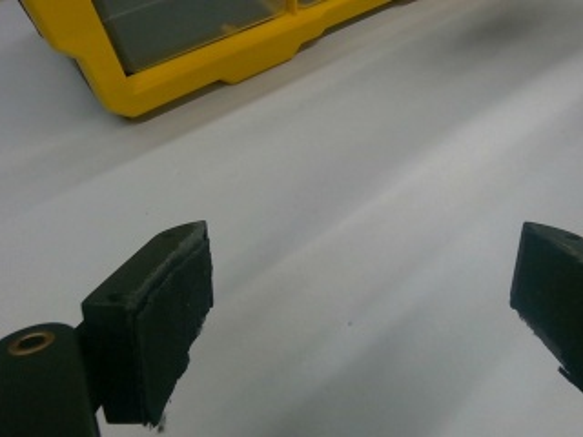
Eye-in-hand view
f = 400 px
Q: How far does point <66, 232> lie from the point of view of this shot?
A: 22.0 cm.
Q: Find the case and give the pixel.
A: <204, 55>
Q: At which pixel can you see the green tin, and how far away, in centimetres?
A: There isn't a green tin in this view.
